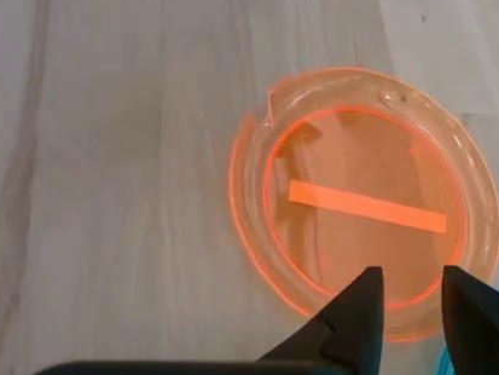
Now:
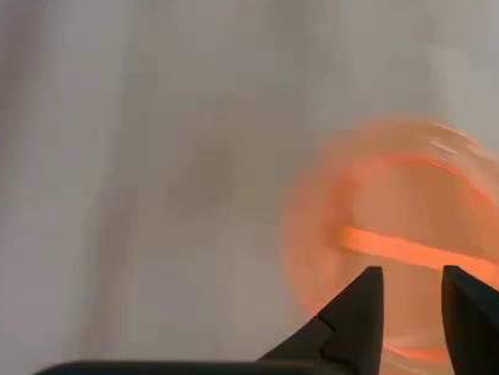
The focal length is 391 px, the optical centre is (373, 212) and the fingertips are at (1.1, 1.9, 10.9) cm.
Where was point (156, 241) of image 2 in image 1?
[81, 195]
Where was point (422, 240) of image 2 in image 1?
[371, 193]
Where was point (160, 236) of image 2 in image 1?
[85, 190]
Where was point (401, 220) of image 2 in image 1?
[350, 174]
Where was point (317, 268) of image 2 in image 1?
[267, 224]
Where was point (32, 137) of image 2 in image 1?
out of view
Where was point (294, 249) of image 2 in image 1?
[239, 204]
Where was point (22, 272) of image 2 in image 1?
out of view
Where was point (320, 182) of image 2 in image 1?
[264, 134]
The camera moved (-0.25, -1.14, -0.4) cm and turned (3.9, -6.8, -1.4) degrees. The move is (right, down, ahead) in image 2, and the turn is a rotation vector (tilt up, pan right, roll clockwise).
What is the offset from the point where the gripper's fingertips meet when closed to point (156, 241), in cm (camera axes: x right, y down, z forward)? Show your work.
Same point in image 1: (81, 195)
Lens distortion: small
Corrected for the turn = (81, 195) rotated by (-3.9, 6.8, 1.4) degrees = (148, 216)
Shift in y = 216 - 241 = -25 px
Pixels from centre = 216 - 212 = 4 px
Depth = (focal length · move down - pixels from centre · move ahead) / shift = (391 · (-1.14) - 4 · (-0.4)) / (-25) = (-445.74 - (-1.6)) / (-25) = -444.14 / (-25) = 17.8 cm
Right of the camera = (x - centre x) · depth / focal length = (156 - 373) · 17.8 / 391 = -9.9 cm
Down from the camera = (y - centre y) · depth / focal length = (241 - 212) · 17.8 / 391 = 1.3 cm
Offset = (right, down, depth) - fingertips = (-9.9, 1.3, 17.8) - (1.1, 1.9, 10.9) = (-11.0, -0.6, 6.9) cm
Would the fingertips close on that exact spot? no
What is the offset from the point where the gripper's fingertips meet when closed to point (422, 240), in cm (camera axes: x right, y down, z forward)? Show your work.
Same point in image 1: (371, 193)
Lens distortion: small
Corrected for the turn = (371, 193) rotated by (-3.9, 6.8, 1.4) degrees = (418, 220)
Shift in y = 220 - 240 = -20 px
Pixels from centre = 220 - 212 = 8 px
Depth = (focal length · move down - pixels from centre · move ahead) / shift = (391 · (-1.14) - 8 · (-0.4)) / (-20) = (-445.74 - (-3.2)) / (-20) = -442.54 / (-20) = 22.1 cm
Right of the camera = (x - centre x) · depth / focal length = (422 - 373) · 22.1 / 391 = 2.8 cm
Down from the camera = (y - centre y) · depth / focal length = (240 - 212) · 22.1 / 391 = 1.6 cm
Offset = (right, down, depth) - fingertips = (2.8, 1.6, 22.1) - (1.1, 1.9, 10.9) = (1.7, -0.3, 11.2) cm
Would the fingertips close on that exact spot? no
